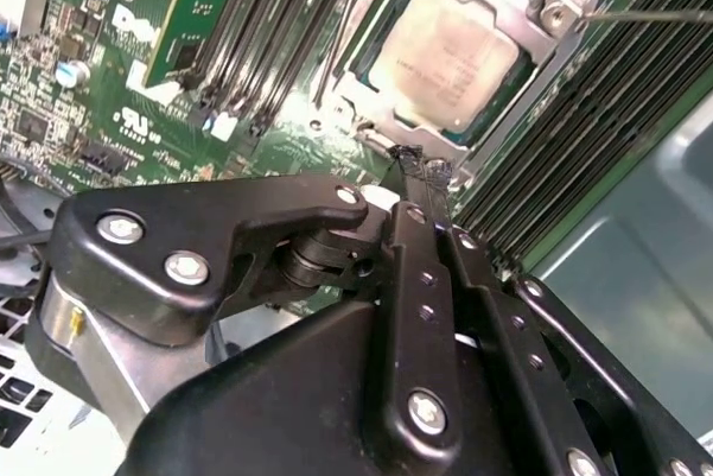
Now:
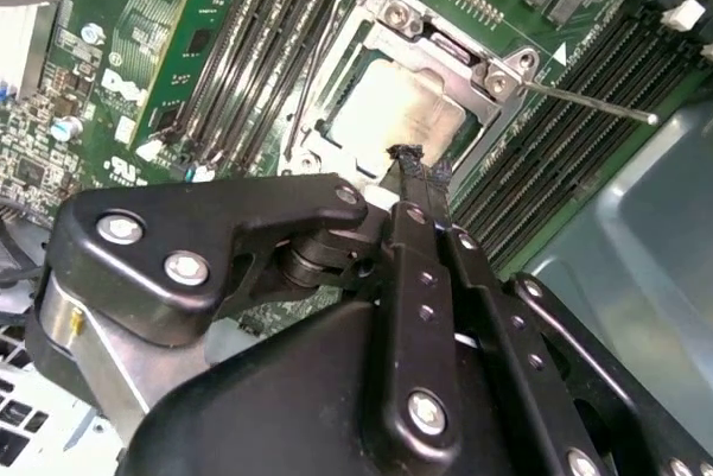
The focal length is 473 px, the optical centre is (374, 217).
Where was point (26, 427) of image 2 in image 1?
[28, 407]
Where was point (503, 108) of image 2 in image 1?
[559, 46]
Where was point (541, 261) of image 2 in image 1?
[592, 223]
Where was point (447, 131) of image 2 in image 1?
[497, 72]
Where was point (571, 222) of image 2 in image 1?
[626, 179]
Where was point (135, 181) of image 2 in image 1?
[148, 135]
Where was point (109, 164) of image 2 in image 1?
[119, 116]
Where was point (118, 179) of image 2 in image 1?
[128, 134]
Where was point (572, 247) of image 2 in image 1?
[629, 205]
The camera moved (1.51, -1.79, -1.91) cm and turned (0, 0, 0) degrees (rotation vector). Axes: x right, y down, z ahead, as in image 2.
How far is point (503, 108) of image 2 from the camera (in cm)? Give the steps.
In image 1: (559, 46)
Lens distortion: small
With the camera's turn undone = (559, 46) rotated by (0, 0, 0) degrees = (559, 46)
Shift in y = 46 − 108 = -62 px
Pixels from centre = 46 − 217 = -171 px
Depth = (focal length × move down − pixels from centre × move ahead) / shift = (473 × (-1.79) − (-171) × (-1.91)) / (-62) = (-846.67 − 326.61) / (-62) = -1173.28 / (-62) = 18.9 cm
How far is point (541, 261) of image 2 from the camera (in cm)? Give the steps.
In image 1: (592, 223)
Lens distortion: small
With the camera's turn undone = (592, 223) rotated by (0, 0, 0) degrees = (592, 223)
Shift in x = 592 − 541 = 51 px
Pixels from centre = 592 − 374 = 218 px
Depth = (focal length × move right − pixels from centre × move ahead) / shift = (473 × 1.51 − 218 × (-1.91)) / 51 = (714.23 − (-416.38)) / 51 = 1130.61 / 51 = 22.2 cm
